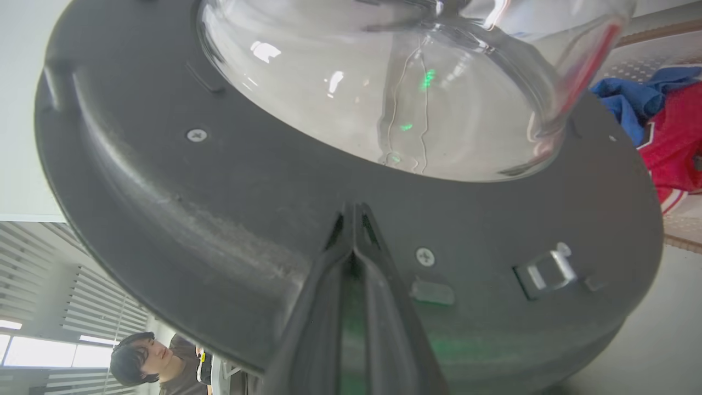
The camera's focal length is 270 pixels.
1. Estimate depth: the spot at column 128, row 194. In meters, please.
0.112 meters
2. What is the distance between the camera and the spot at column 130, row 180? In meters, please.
0.112 meters
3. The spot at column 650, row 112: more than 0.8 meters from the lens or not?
no
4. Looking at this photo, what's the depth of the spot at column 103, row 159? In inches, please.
4.6 inches
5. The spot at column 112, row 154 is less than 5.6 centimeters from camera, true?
no
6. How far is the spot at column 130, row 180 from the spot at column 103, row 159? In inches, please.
0.8 inches
